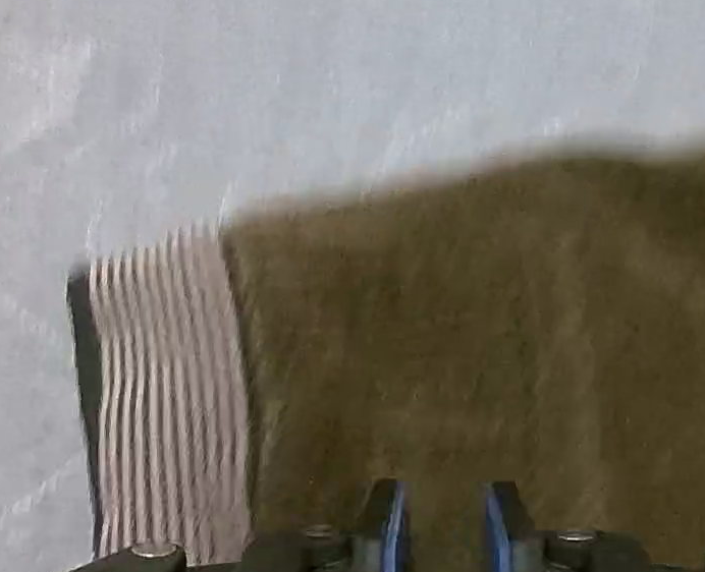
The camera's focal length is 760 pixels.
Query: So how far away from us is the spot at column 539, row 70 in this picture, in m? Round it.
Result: 0.27 m
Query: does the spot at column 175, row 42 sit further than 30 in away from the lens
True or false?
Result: false
